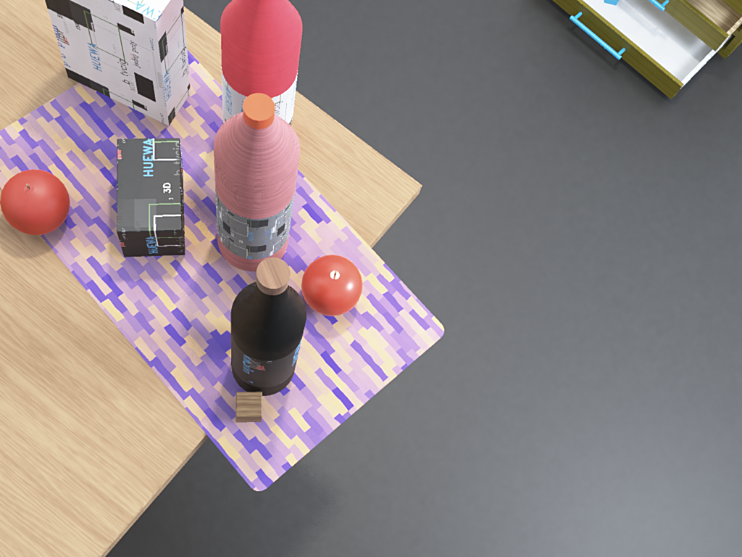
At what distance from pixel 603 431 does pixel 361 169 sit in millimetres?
1068

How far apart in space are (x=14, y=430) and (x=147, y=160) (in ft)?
1.13

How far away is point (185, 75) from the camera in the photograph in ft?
3.76

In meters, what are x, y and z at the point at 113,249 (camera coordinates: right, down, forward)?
(-0.316, -0.036, 1.106)

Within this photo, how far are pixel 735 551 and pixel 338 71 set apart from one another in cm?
142.6

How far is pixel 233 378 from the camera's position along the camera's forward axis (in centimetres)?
106.9

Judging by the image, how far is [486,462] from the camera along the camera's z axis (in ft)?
6.33

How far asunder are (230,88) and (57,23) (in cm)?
22.8

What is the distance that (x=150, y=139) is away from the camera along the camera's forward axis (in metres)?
1.08

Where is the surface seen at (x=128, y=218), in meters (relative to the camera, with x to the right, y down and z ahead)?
(-0.280, -0.069, 1.043)

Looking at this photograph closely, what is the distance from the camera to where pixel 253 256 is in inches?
42.35

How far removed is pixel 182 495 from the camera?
1.82 metres

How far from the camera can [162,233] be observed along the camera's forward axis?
41.31 inches

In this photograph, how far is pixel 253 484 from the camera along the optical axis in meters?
1.03

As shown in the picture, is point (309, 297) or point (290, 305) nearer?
point (290, 305)

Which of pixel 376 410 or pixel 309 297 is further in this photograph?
pixel 376 410

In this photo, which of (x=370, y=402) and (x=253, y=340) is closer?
(x=253, y=340)

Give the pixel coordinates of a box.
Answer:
(150, 197)
